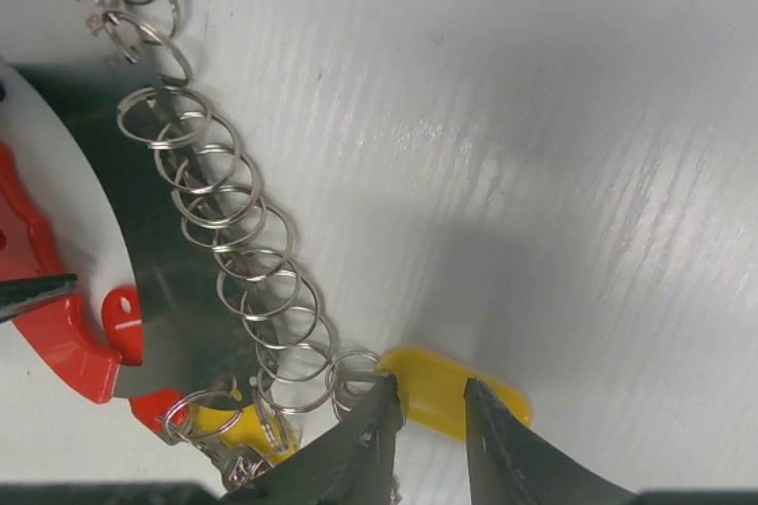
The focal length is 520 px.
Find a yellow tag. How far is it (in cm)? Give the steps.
Pixel: (431, 382)
Endpoints: (438, 429), (465, 367)
Size in the image = √((465 - 438)² + (429 - 367)²) = 68 px
True size ≈ 2.0 cm
Distance = focal length · true size / size in the image = 520 · 2.0 / 68 = 15.3 cm
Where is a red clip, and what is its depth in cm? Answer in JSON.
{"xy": [56, 329], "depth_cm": 16.9}
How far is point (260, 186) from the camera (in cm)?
15.0
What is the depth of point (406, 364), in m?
0.150
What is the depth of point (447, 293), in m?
0.151
